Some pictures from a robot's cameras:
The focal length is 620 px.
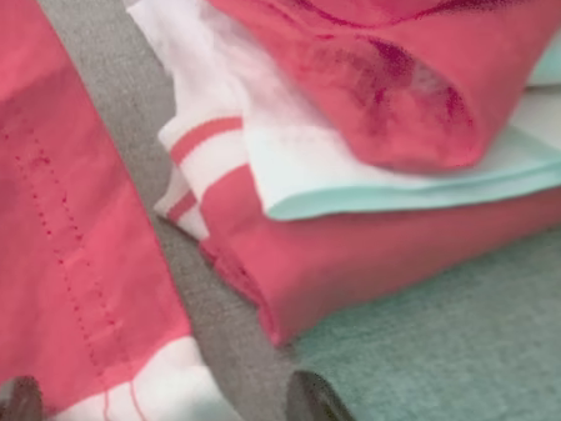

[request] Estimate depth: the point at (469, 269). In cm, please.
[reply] The camera is separated from the point at (469, 269) by 11.7 cm.
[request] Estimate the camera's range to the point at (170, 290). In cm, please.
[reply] The distance between the camera and the point at (170, 290) comes out to 10.4 cm.
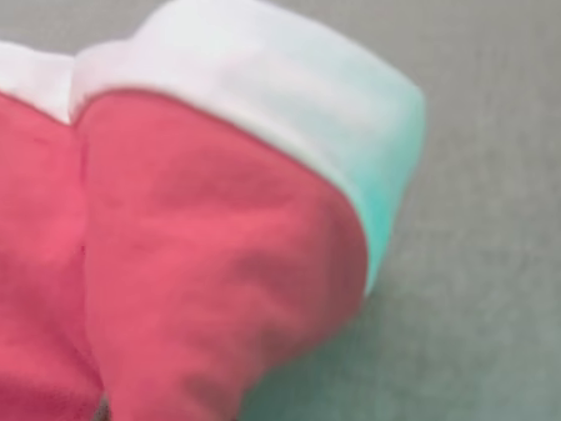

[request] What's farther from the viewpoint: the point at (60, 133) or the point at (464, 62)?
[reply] Of the pair the point at (60, 133) and the point at (464, 62), the one farther out is the point at (464, 62).
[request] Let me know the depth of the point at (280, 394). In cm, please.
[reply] Measured from the camera, the point at (280, 394) is 10.5 cm away.
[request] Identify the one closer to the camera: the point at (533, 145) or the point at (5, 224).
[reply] Of the point at (533, 145) and the point at (5, 224), the lower depth value goes to the point at (5, 224).
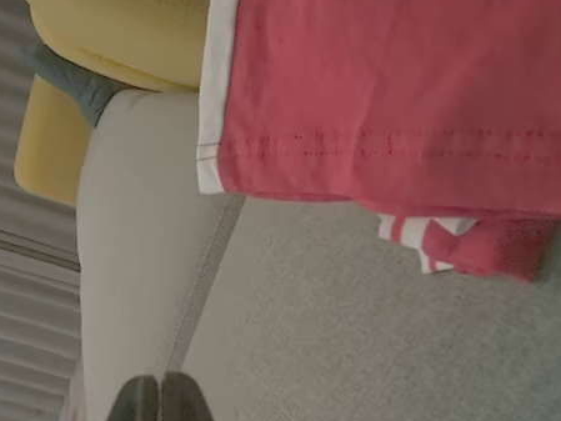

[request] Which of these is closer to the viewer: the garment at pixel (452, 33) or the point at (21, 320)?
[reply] In the depth comparison of the garment at pixel (452, 33) and the point at (21, 320), the closer one is the garment at pixel (452, 33).
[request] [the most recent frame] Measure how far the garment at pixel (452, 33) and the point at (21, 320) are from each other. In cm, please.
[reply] The distance separating the garment at pixel (452, 33) and the point at (21, 320) is roughly 407.1 cm.
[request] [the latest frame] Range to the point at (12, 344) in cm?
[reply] The depth of the point at (12, 344) is 378.8 cm.
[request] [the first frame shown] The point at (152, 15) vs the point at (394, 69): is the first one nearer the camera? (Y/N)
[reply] N
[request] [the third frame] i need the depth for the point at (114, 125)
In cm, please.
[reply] Looking through the camera, the point at (114, 125) is about 186.8 cm away.
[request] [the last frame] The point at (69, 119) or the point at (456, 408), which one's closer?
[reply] Looking at the point at (456, 408) and the point at (69, 119), the camera sits closer to the point at (456, 408).
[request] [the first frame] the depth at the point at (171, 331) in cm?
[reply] The distance between the lens and the point at (171, 331) is 9.9 cm.
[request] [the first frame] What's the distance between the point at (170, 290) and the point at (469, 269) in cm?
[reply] The point at (170, 290) and the point at (469, 269) are 5.3 cm apart.
